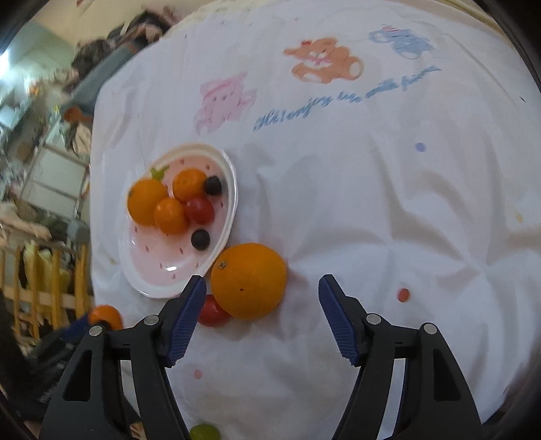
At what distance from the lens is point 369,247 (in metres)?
0.15

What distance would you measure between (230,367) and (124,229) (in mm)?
232

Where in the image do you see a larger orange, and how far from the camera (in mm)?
[248,281], 143 mm

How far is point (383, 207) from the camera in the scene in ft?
0.49

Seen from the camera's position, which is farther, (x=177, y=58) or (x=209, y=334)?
(x=177, y=58)

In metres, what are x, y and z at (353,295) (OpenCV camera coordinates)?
(0.069, 0.054, 0.141)

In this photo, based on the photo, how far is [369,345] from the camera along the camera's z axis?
6.1 cm

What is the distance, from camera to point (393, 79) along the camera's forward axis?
169 mm

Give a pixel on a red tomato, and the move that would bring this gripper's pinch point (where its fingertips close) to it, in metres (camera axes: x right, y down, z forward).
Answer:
(212, 312), offset (-0.045, 0.041, 0.041)

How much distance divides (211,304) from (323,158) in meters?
0.17

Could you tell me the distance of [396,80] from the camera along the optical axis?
0.17 meters

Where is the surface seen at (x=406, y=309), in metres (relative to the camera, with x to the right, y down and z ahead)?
(0.105, 0.061, 0.116)

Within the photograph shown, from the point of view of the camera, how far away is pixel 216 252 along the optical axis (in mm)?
183

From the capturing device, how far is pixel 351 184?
0.548 feet

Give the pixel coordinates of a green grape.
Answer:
(203, 433)

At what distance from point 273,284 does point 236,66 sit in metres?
0.36

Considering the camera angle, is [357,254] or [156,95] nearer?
[357,254]

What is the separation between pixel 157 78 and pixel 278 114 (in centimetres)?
42.4

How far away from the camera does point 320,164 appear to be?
0.18 m

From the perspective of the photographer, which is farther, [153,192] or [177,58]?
[177,58]
